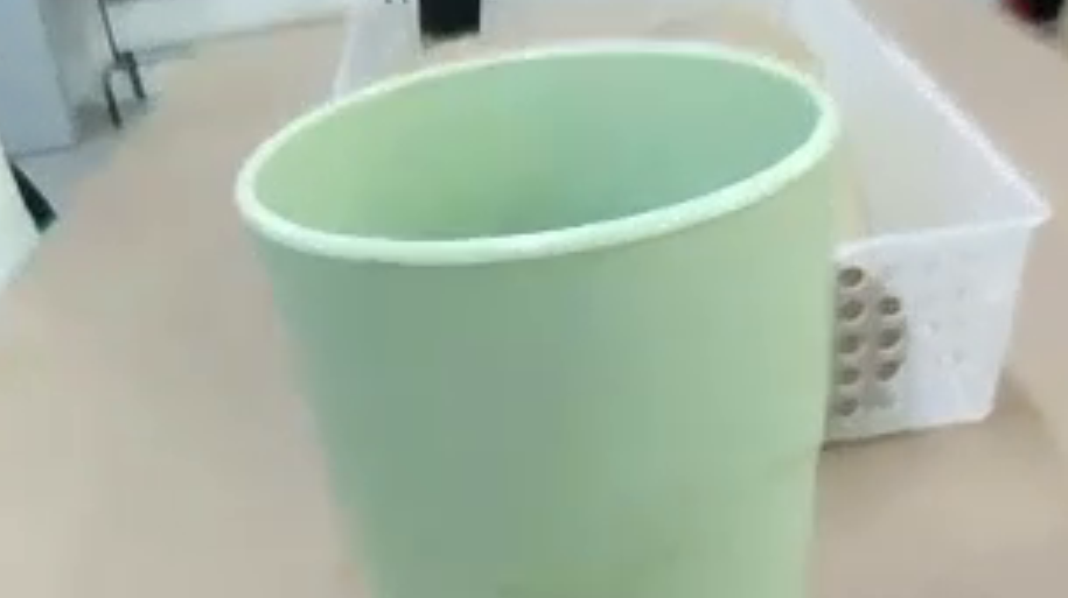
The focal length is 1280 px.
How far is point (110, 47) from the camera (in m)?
4.15
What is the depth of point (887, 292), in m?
0.34
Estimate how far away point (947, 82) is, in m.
0.66
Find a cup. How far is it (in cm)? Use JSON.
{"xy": [548, 260], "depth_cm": 14.0}
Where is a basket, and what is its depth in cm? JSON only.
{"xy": [926, 305], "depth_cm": 33.8}
